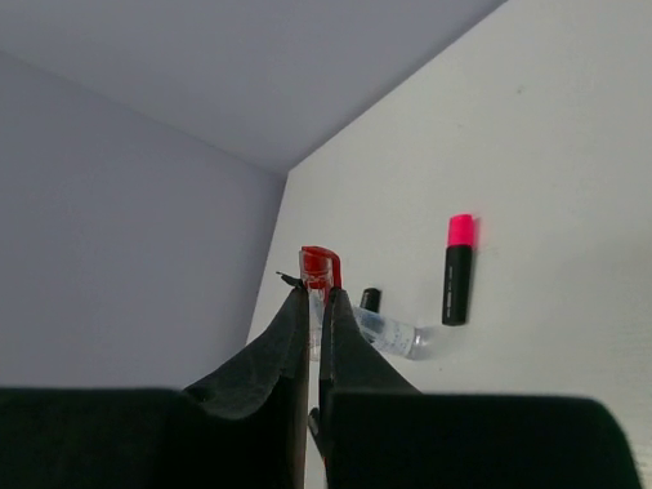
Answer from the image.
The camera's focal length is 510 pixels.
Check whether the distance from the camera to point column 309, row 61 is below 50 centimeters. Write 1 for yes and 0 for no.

0

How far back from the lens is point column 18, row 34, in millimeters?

Its depth is about 791 millimeters.

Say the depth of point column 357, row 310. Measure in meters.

Looks like 0.457 meters.

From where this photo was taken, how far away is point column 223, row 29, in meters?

About 0.705 meters.

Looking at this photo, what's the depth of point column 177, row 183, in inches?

That's 37.2 inches.

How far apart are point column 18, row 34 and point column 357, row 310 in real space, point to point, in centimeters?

Best guess: 72.2 centimeters.

